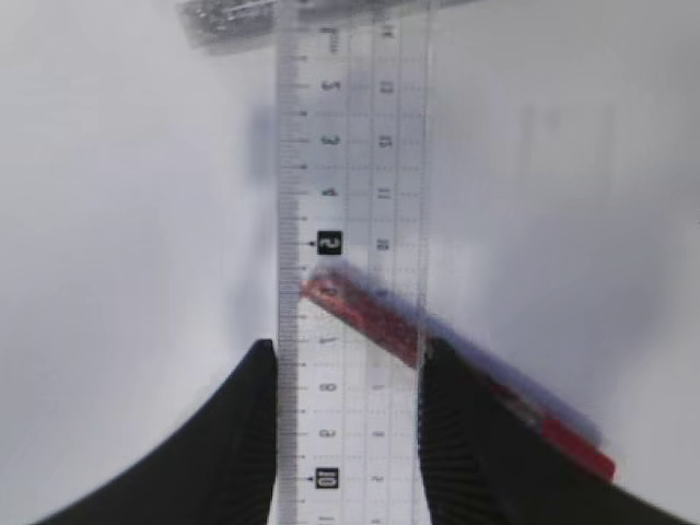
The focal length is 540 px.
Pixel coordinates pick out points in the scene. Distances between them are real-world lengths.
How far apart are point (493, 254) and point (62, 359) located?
16.5 cm

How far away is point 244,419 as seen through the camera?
0.277 ft

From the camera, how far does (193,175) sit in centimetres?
19.1

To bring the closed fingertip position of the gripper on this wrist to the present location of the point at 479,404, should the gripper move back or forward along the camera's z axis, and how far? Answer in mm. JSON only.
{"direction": "back", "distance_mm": 33}

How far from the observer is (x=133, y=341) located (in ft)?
0.663

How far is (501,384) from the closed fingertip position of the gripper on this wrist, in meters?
0.098

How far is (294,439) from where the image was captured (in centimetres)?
11.3

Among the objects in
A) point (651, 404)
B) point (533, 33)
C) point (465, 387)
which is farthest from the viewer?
point (651, 404)

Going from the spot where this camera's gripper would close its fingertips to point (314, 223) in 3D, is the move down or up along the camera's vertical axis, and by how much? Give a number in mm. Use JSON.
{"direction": "up", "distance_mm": 29}

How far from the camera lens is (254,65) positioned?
18.3cm

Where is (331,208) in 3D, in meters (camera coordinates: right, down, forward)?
(-0.004, -0.007, 0.107)

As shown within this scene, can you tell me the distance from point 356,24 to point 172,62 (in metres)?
0.105

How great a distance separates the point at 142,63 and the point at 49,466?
158 millimetres

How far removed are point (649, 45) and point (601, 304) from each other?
3.54 inches

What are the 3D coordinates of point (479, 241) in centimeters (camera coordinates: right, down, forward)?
(4.6, 0.0, 19.2)

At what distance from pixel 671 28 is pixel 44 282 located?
0.236 meters

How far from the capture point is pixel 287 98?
0.104 m

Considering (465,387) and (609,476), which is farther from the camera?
(609,476)

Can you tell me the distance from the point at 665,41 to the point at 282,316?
0.160 m

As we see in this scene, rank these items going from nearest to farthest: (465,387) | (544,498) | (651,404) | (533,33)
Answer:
(544,498) < (465,387) < (533,33) < (651,404)

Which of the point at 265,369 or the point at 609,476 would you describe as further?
the point at 609,476

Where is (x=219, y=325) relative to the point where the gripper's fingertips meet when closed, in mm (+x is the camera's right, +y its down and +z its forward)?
(-48, 6, 79)

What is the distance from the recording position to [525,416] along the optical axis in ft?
0.636

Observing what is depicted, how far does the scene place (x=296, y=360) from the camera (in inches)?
4.34

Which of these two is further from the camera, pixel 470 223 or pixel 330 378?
pixel 470 223

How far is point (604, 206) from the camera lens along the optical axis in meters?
0.189

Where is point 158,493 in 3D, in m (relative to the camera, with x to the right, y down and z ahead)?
(-0.023, 0.030, 0.065)
